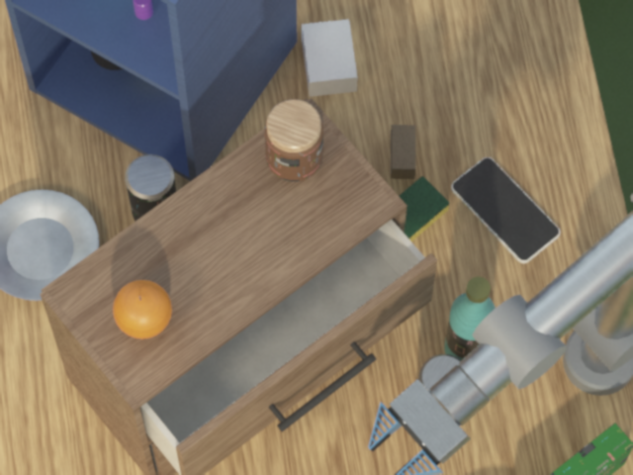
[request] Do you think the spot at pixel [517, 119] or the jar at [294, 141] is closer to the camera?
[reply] jar at [294, 141]
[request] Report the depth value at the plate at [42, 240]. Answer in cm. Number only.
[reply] 298
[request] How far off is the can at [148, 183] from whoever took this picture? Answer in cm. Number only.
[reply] 288
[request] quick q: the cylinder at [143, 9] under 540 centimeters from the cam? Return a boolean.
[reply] True
